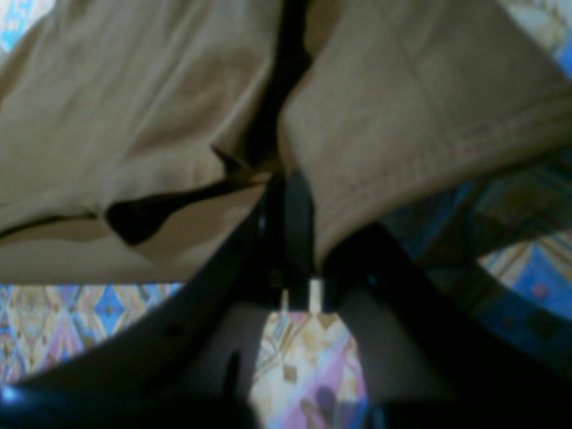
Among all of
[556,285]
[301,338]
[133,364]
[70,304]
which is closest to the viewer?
[133,364]

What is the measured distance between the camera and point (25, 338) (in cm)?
29.0

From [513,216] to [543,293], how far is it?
0.025 metres

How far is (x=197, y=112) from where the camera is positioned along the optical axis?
0.167m

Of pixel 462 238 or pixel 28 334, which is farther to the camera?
pixel 28 334

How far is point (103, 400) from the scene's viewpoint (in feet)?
0.132

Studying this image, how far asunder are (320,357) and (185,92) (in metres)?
0.141

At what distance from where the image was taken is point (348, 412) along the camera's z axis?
5.14 inches

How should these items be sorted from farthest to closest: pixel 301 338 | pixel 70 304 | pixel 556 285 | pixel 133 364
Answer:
pixel 70 304
pixel 301 338
pixel 556 285
pixel 133 364

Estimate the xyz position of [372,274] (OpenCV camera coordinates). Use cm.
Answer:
(1.9, 1.3, 7.1)

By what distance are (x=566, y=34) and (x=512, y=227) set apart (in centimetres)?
6.4

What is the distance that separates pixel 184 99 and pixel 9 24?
0.324 metres

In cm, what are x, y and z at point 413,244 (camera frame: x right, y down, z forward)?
(4.8, 1.1, 11.9)

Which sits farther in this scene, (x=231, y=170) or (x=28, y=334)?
(x=28, y=334)

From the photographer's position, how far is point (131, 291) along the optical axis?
199 millimetres

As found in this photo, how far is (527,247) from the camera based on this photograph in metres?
0.100

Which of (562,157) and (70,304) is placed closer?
(562,157)

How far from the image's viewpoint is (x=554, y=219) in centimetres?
9.6

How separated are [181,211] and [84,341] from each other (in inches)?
5.40

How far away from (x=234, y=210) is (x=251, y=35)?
0.079m

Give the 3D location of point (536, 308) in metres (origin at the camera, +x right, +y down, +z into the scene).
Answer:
(0.079, 0.030, 0.097)

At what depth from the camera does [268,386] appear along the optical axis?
15.3cm

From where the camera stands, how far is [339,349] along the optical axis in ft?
0.442
